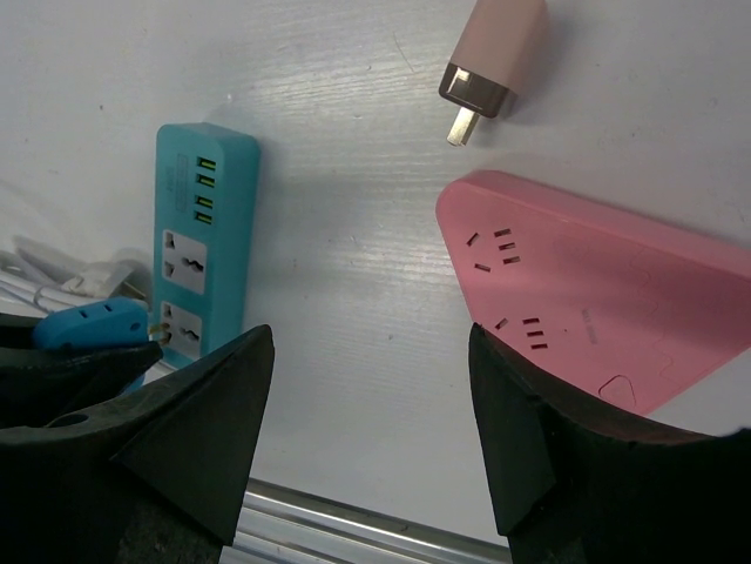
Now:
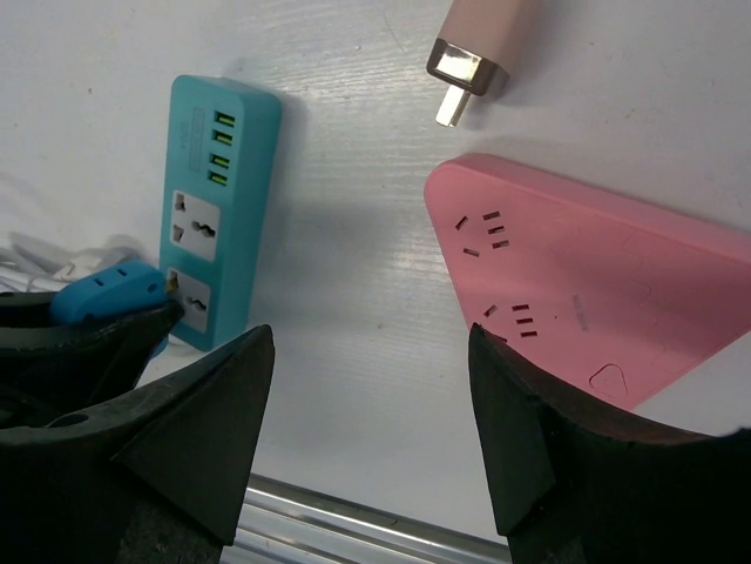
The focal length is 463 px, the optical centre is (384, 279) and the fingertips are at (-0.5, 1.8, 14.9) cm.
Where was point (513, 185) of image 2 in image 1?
[523, 203]
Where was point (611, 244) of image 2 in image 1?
[620, 261]
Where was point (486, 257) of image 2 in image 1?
[497, 272]
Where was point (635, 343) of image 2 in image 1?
[643, 356]
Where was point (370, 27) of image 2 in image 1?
[380, 48]
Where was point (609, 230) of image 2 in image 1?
[617, 247]
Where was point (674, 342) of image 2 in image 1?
[681, 355]
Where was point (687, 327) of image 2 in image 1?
[693, 341]
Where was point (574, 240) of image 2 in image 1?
[583, 256]
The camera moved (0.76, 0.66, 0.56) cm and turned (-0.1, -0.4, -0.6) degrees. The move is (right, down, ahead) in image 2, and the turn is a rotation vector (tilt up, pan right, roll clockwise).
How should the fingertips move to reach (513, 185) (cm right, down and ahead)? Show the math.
Match in image 1: (523, 203)
Lens distortion: small
With the camera's turn undone = (523, 203) rotated by (0.1, 0.4, 0.6) degrees = (527, 203)
Disparity in y = 203 - 185 = 18 px
Pixels from centre = 203 - 279 = -76 px
Depth = (focal length × move down - pixels from centre × move ahead) / disparity = (463 × 0.66 - (-76) × 0.56) / 18 = (305.58 - (-42.56)) / 18 = 348.14 / 18 = 19.3 cm
Right of the camera = (x - centre x) × depth / focal length = (513 - 384) × 19.3 / 463 = 5.4 cm
Down from the camera = (y - centre y) × depth / focal length = (185 - 279) × 19.3 / 463 = -3.9 cm
From the fingertips = (right, down, depth) - fingertips = (5.4, -3.9, 19.3) - (-0.5, 1.8, 14.9) = (5.9, -5.7, 4.4) cm
Would closing now pinch that exact spot? no
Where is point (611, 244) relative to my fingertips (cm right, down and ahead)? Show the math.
Match in image 1: (620, 261)
Lens distortion: small
With the camera's turn undone = (620, 261) rotated by (0.1, 0.4, 0.6) degrees = (624, 263)
Disparity in y = 263 - 244 = 19 px
Pixels from centre = 263 - 279 = -16 px
Depth = (focal length × move down - pixels from centre × move ahead) / disparity = (463 × 0.66 - (-16) × 0.56) / 19 = (305.58 - (-8.96)) / 19 = 314.54 / 19 = 16.6 cm
Right of the camera = (x - centre x) × depth / focal length = (611 - 384) × 16.6 / 463 = 8.1 cm
Down from the camera = (y - centre y) × depth / focal length = (244 - 279) × 16.6 / 463 = -1.3 cm
From the fingertips = (right, down, depth) - fingertips = (8.1, -1.3, 16.6) - (-0.5, 1.8, 14.9) = (8.6, -3.1, 1.7) cm
Would closing now pinch that exact spot? no
